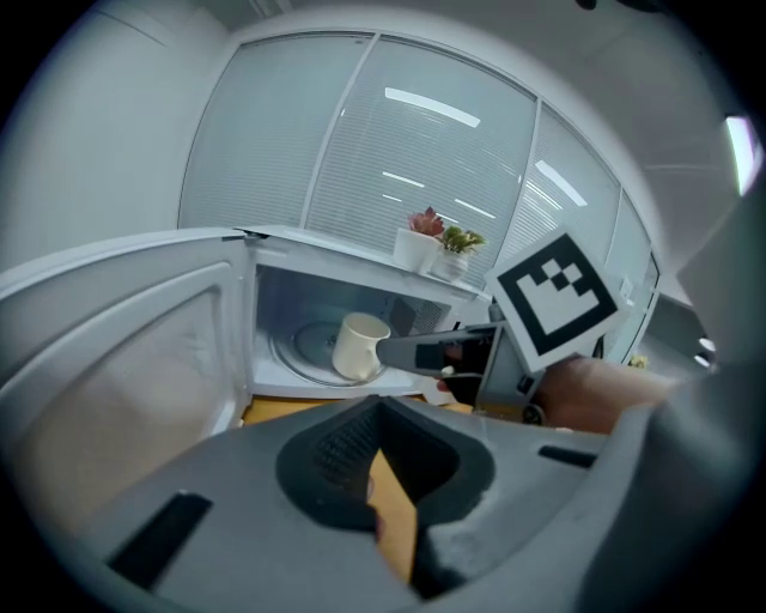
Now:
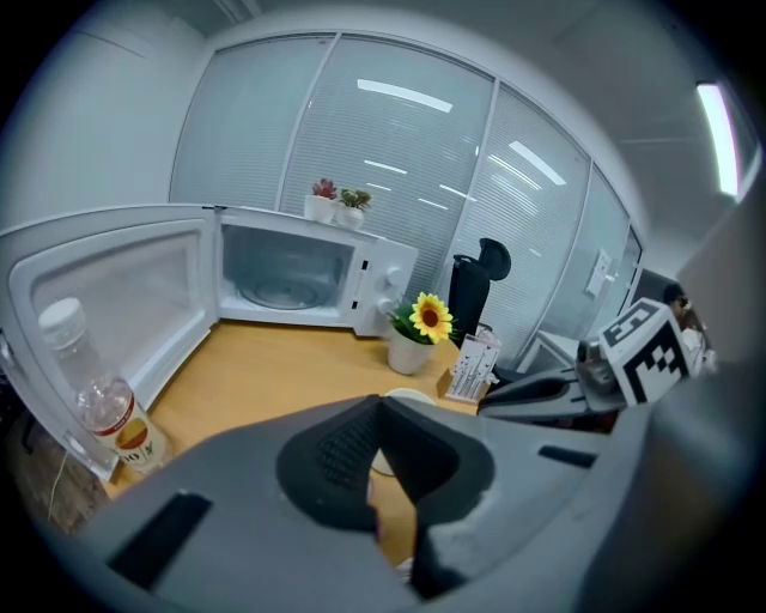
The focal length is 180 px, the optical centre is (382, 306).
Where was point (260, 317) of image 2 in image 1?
[312, 395]
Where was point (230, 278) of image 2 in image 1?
[262, 327]
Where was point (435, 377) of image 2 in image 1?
hidden
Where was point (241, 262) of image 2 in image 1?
[270, 301]
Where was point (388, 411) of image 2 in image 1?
on the gripper
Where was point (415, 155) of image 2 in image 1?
[458, 175]
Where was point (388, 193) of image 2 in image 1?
hidden
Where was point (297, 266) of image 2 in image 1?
[340, 304]
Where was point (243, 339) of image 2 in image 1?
hidden
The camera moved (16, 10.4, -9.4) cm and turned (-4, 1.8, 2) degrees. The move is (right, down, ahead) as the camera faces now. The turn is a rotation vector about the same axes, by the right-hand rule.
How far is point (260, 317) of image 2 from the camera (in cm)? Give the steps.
Same point in image 1: (312, 395)
Lens distortion: too large to triangulate
Estimated depth ≈ 36.4 cm
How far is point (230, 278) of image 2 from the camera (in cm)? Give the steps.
Same point in image 1: (262, 327)
Lens distortion: too large to triangulate
Estimated depth ≈ 39.3 cm
